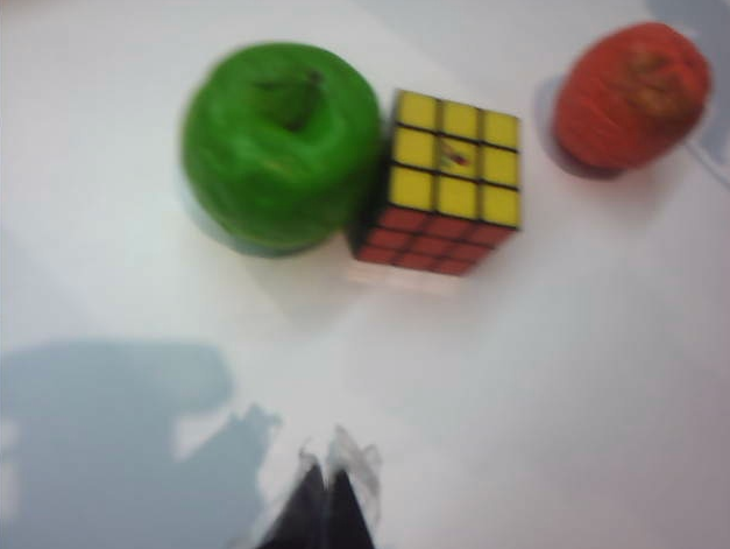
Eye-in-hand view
Next: the surface at [681, 161] or the surface at [29, 452], which is closer to the camera?
surface at [29, 452]

Tell me the distance from the camera to the surface at [391, 163]. (in inches) Number only.
8.1

Tell me the distance from the camera to the surface at [586, 498]. (in inches) Number only.
9.5

